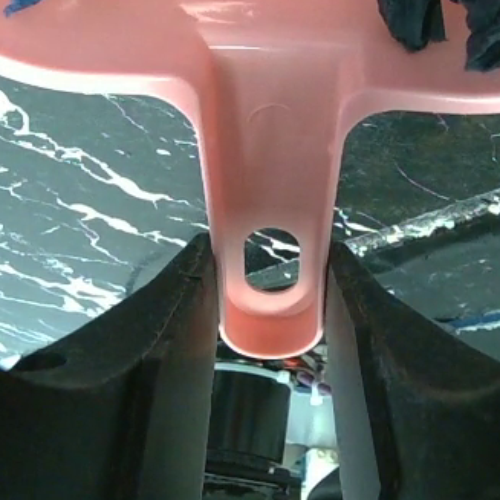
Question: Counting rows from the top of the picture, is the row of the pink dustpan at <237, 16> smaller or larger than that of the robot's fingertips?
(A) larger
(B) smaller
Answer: (B)

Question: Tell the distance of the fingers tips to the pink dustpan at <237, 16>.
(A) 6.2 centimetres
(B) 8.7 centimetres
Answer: (A)

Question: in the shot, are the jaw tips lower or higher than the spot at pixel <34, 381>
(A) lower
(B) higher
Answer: (B)

